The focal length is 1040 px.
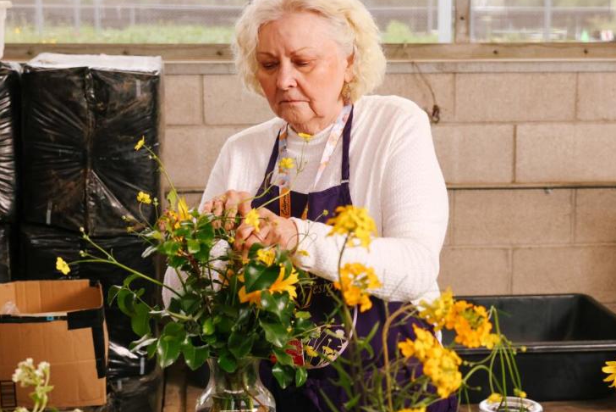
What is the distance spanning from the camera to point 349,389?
1.10 meters

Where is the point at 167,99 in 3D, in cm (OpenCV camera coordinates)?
(-53, -40, 391)

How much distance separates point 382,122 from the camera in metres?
2.21

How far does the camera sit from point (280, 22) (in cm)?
216

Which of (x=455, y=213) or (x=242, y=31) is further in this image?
(x=455, y=213)

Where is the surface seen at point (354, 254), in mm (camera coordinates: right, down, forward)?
(85, 88, 1879)

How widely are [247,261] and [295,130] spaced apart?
926mm

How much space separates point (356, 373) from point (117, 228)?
2.23 m

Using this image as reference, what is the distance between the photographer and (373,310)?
82.9 inches

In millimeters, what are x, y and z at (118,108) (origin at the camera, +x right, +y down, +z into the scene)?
(-583, -297, 3216)

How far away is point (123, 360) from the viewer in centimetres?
328

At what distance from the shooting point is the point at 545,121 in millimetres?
3994

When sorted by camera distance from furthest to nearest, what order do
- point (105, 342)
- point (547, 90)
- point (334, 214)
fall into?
1. point (547, 90)
2. point (105, 342)
3. point (334, 214)

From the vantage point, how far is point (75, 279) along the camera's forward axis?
316 centimetres

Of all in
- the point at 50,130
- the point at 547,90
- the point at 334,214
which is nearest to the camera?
the point at 334,214

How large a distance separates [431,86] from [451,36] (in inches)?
13.1

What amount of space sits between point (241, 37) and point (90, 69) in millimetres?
1074

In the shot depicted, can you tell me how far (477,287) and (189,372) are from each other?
3.82 ft

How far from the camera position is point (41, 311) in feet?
9.54

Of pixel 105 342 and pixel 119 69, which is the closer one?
pixel 105 342

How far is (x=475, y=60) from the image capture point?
393cm

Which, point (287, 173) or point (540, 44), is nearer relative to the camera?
point (287, 173)

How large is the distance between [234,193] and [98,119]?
5.22 feet
